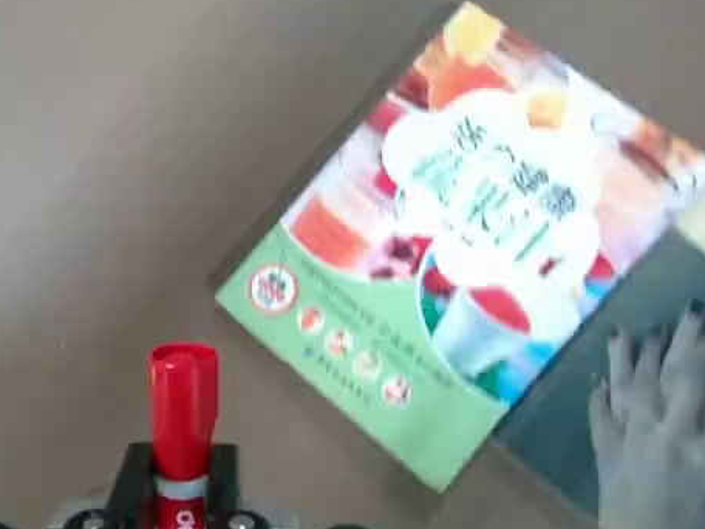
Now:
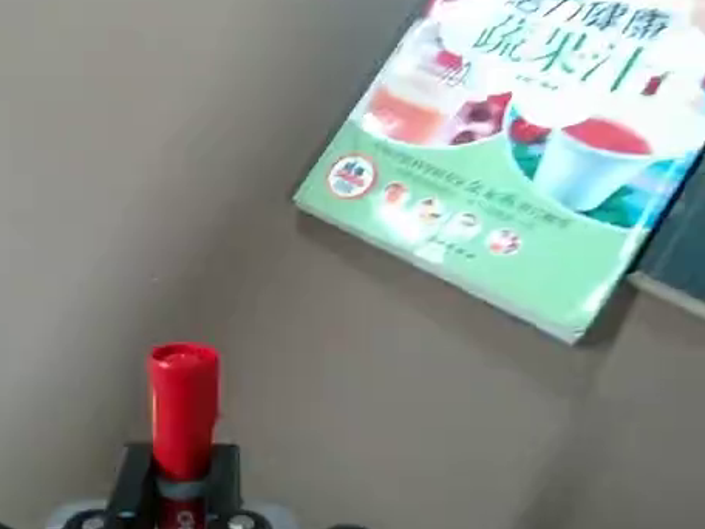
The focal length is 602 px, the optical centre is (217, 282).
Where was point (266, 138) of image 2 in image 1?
[192, 211]
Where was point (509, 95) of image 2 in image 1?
[431, 239]
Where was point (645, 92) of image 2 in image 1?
[540, 271]
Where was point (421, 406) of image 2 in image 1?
[300, 511]
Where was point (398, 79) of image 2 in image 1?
[333, 192]
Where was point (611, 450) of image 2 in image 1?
out of view
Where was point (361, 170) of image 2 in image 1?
[283, 285]
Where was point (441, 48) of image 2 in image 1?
[380, 167]
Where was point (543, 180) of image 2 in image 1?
[441, 336]
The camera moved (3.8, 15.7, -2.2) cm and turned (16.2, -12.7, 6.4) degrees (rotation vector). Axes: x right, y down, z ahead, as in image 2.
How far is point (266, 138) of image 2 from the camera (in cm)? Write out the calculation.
Same point in image 1: (192, 211)
Lens distortion: small
With the camera's turn undone = (192, 211) rotated by (-16.2, 12.7, -6.4) degrees = (329, 379)
Disparity in y = 379 - 138 = 241 px
Pixels from centre = 379 - 282 = 97 px
Depth = (focal length * move down - pixels from centre * move ahead) / disparity = (602 * 15.7 - 97 * (-2.2)) / 241 = (9451.4 - (-213.4)) / 241 = 9664.8 / 241 = 40.1 cm
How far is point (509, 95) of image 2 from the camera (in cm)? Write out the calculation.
Same point in image 1: (431, 239)
Lens distortion: small
With the camera's turn undone = (431, 239) rotated by (-16.2, 12.7, -6.4) degrees = (605, 381)
Disparity in y = 381 - 95 = 286 px
Pixels from centre = 381 - 282 = 99 px
Depth = (focal length * move down - pixels from centre * move ahead) / disparity = (602 * 15.7 - 99 * (-2.2)) / 286 = (9451.4 - (-217.8)) / 286 = 9669.2 / 286 = 33.8 cm
